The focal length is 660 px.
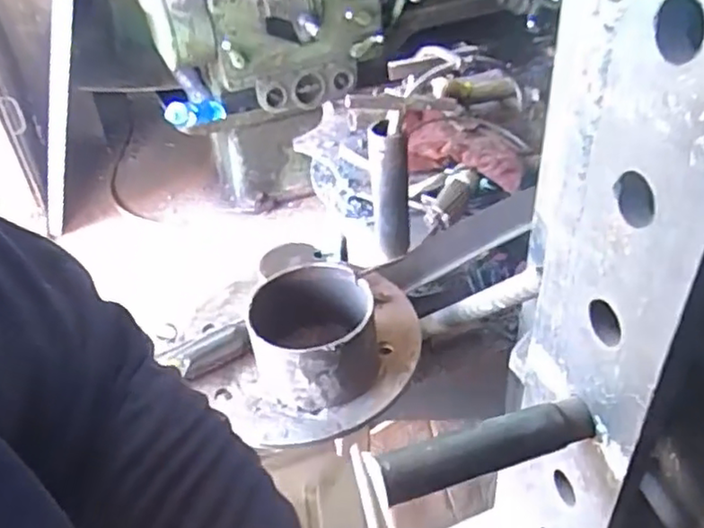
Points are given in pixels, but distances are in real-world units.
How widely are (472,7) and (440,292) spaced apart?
179.6 cm

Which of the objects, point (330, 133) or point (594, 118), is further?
point (330, 133)

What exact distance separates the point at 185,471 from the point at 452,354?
0.483m

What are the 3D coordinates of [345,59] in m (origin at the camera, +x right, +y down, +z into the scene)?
(-0.022, -0.659, 2.127)

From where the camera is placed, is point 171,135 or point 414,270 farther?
point 171,135

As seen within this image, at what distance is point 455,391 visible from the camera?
2.349ft

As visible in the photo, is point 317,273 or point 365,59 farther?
point 365,59

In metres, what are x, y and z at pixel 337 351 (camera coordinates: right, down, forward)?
(-0.012, 0.072, 0.543)

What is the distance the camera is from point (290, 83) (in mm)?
2035

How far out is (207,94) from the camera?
7.261 ft

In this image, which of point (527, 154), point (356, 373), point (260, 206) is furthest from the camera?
point (260, 206)

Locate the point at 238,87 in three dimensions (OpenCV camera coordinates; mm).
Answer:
(-350, -543, 2029)

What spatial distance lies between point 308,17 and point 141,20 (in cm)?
55.4

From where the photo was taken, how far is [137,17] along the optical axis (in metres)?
2.107

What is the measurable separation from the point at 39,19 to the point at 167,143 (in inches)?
24.76

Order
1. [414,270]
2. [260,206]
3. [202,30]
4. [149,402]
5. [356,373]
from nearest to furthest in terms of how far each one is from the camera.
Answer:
[149,402]
[356,373]
[414,270]
[202,30]
[260,206]

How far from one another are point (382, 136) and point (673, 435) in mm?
380

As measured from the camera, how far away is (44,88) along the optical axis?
248.1 cm

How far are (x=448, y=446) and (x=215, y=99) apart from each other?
75.81 inches

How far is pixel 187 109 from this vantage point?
2.026m

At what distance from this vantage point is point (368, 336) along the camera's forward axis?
56.5 centimetres

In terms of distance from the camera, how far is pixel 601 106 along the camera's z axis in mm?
370

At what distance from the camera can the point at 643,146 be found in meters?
0.341
